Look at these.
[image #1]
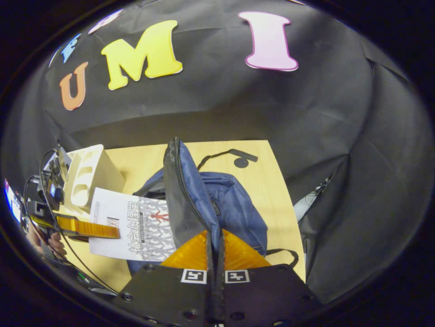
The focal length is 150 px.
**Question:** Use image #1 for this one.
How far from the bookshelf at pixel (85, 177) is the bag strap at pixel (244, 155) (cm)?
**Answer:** They're about 59.9 cm apart.

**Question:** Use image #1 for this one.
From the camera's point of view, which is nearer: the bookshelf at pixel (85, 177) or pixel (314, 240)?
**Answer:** The bookshelf at pixel (85, 177) is in front.

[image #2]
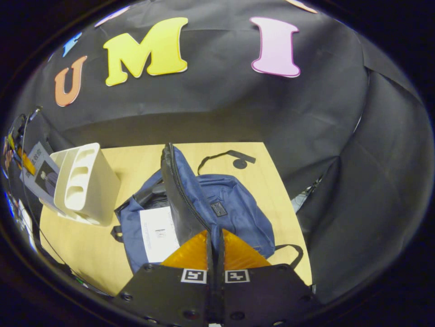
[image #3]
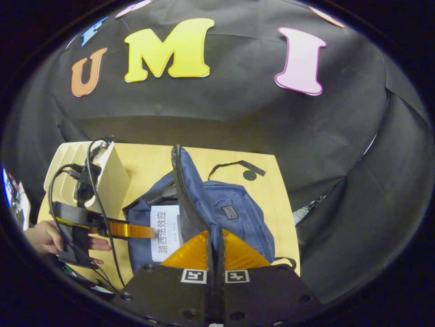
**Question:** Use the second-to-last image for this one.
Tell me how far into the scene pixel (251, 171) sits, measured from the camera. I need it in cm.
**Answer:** Depth: 53.8 cm.

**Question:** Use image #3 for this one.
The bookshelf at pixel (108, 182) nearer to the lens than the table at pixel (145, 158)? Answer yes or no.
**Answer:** yes

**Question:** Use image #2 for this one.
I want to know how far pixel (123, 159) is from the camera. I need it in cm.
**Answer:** Pixel (123, 159) sits about 58.6 cm away.

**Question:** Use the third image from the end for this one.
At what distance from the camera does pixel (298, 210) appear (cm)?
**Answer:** I'd estimate 107.5 cm.

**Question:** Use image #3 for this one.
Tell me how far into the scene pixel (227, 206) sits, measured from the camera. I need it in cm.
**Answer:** Somewhere near 40.7 cm.

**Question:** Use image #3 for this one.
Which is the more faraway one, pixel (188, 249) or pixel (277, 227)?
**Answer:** Pixel (277, 227) is the farther one.

